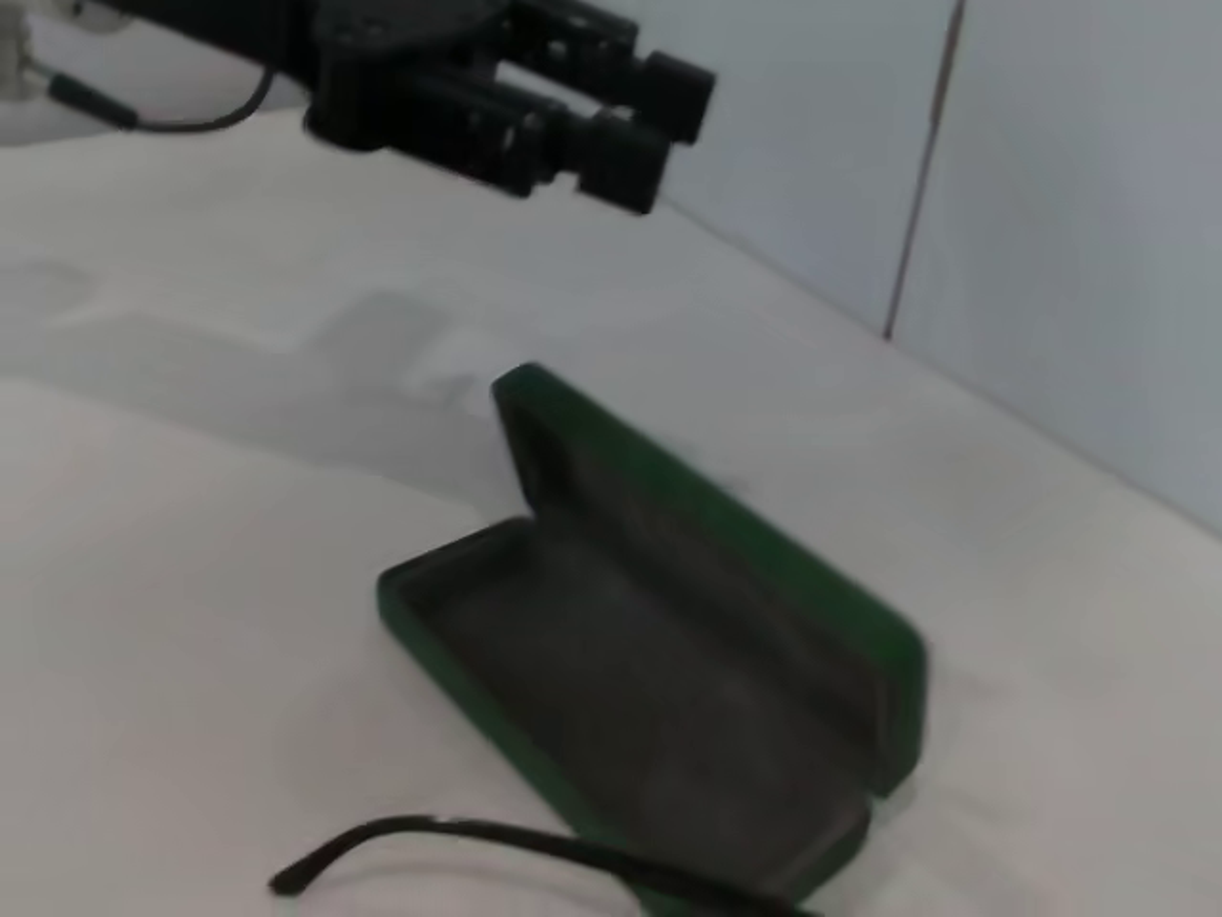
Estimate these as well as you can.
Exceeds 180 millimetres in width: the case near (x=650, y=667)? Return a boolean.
false

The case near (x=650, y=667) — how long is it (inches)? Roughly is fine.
6

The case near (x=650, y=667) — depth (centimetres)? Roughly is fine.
34

